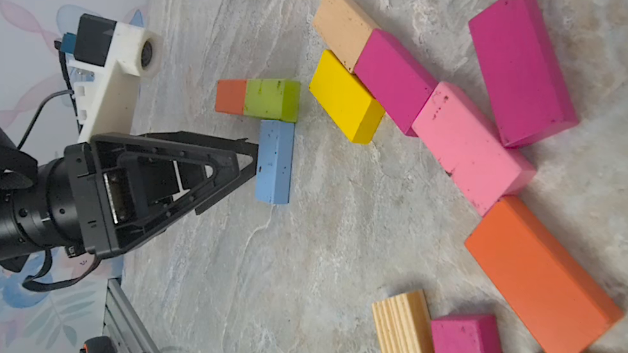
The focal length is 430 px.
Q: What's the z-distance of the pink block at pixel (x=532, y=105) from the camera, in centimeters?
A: 18.2 cm
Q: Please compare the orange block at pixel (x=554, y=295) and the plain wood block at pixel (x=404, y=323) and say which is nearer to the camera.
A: The orange block
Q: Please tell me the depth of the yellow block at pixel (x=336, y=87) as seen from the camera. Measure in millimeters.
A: 282 mm
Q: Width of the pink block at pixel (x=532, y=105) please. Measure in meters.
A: 0.031 m
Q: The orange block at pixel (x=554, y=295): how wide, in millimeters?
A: 32 mm
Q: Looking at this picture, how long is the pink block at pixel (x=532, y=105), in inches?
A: 2.5 in
